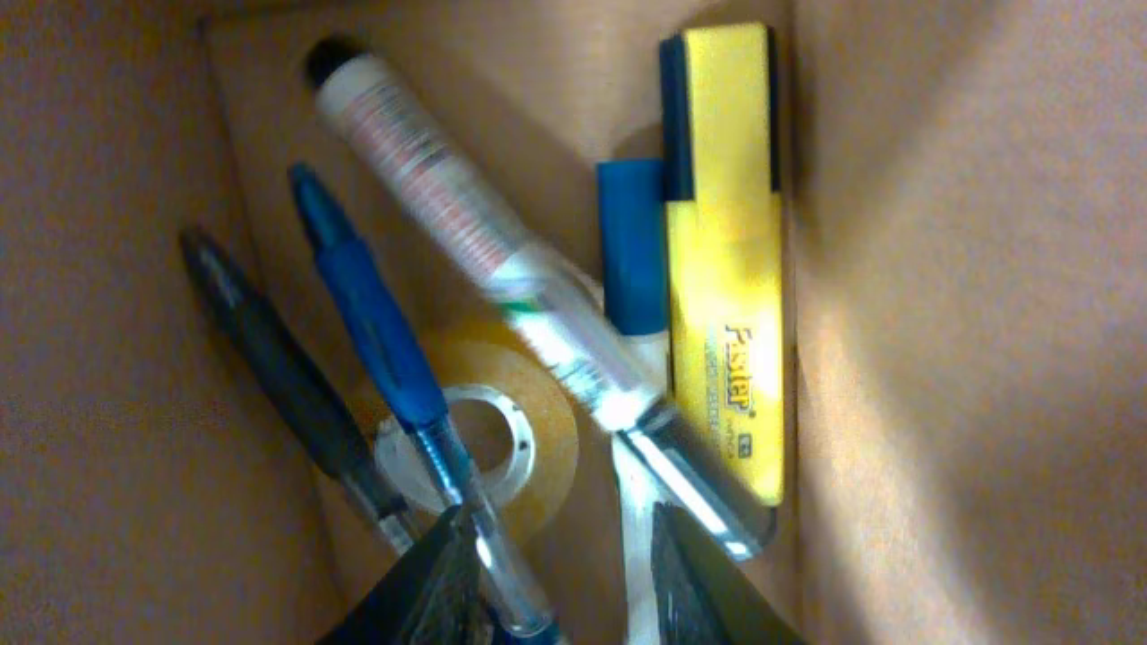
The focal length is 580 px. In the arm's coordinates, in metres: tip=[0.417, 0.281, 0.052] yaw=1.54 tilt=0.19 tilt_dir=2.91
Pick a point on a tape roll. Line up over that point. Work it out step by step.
Tape roll: at (488, 369)
Spot straight below the gripper: (561, 420)
Error right in the image ~ -0.017 m
Error up in the image ~ 0.013 m
Image right, in the arm's axes = (cos(yaw), sin(yaw)) = (cos(1.54), sin(1.54)) = (0.031, 1.000)
Image up, in the arm's axes = (-sin(yaw), cos(yaw)) = (-1.000, 0.031)
Move = error right * image right + error up * image up = -0.017 * (0.031, 1.000) + 0.013 * (-1.000, 0.031) = (-0.014, -0.017) m
Target = tip + move = (0.417, 0.281) + (-0.014, -0.017) = (0.403, 0.264) m
Length of the move = sqrt((-0.014)**2 + (-0.017)**2) = 0.022 m
Lined up before the move (within 0.02 m)? 0.022 >= 0.02, so no
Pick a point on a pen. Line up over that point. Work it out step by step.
Pen: at (296, 387)
Spot straight below the gripper: (561, 420)
Error right in the image ~ -0.056 m
Error up in the image ~ 0.014 m
Image right, in the arm's axes = (cos(yaw), sin(yaw)) = (cos(1.54), sin(1.54)) = (0.031, 1.000)
Image up, in the arm's axes = (-sin(yaw), cos(yaw)) = (-1.000, 0.031)
Move = error right * image right + error up * image up = -0.056 * (0.031, 1.000) + 0.014 * (-1.000, 0.031) = (-0.016, -0.056) m
Target = tip + move = (0.417, 0.281) + (-0.016, -0.056) = (0.401, 0.225) m
Length of the move = sqrt((-0.016)**2 + (-0.056)**2) = 0.058 m
Lined up before the move (within 0.02 m)? 0.058 >= 0.02, so no
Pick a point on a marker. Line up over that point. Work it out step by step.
Marker: at (368, 106)
Spot straight below the gripper: (561, 420)
Error right in the image ~ -0.040 m
Error up in the image ~ 0.072 m
Image right, in the arm's axes = (cos(yaw), sin(yaw)) = (cos(1.54), sin(1.54)) = (0.031, 1.000)
Image up, in the arm's axes = (-sin(yaw), cos(yaw)) = (-1.000, 0.031)
Move = error right * image right + error up * image up = -0.040 * (0.031, 1.000) + 0.072 * (-1.000, 0.031) = (-0.073, -0.038) m
Target = tip + move = (0.417, 0.281) + (-0.073, -0.038) = (0.344, 0.243) m
Length of the move = sqrt((-0.073)**2 + (-0.038)**2) = 0.082 m
Lined up before the move (within 0.02 m)? 0.082 >= 0.02, so no
